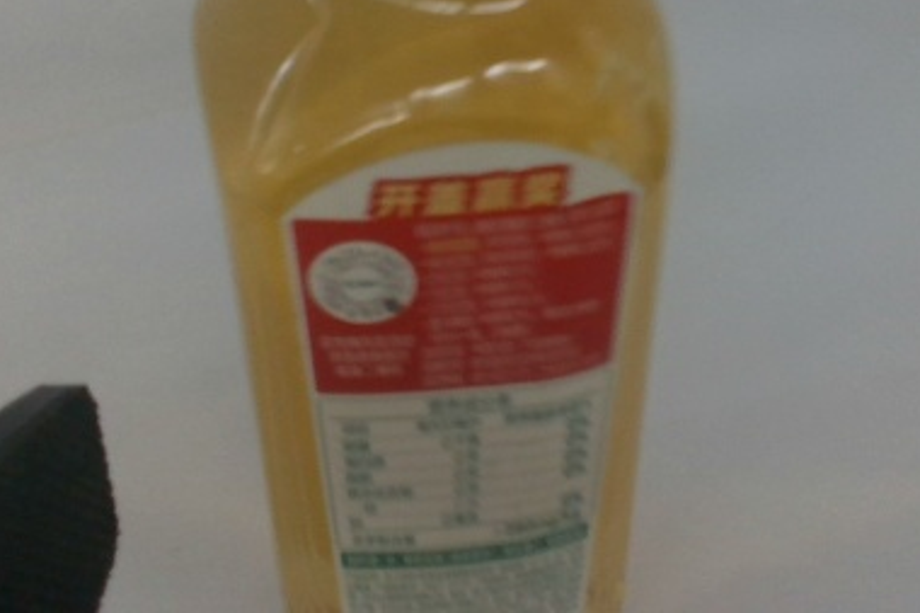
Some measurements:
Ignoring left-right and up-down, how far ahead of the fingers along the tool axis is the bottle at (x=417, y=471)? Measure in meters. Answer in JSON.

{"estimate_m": 0.027}

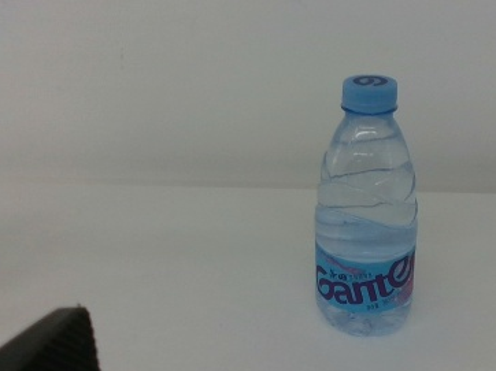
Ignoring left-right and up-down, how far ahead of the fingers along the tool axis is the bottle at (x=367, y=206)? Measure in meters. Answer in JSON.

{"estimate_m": 0.224}

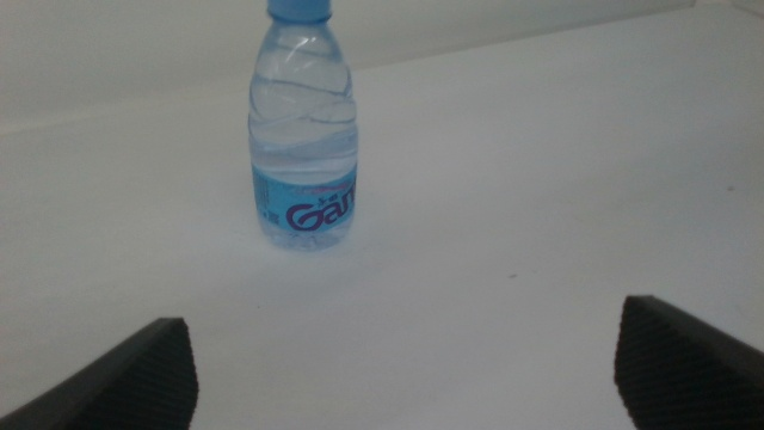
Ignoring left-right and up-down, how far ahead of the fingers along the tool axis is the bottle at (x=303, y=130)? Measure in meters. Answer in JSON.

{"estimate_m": 0.192}

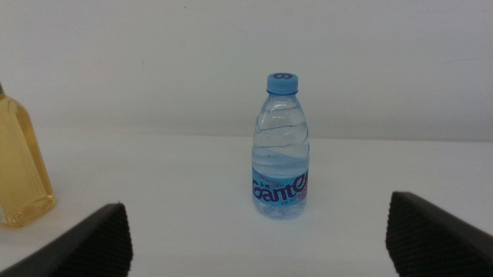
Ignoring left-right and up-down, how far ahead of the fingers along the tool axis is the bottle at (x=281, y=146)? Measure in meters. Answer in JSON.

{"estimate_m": 0.225}

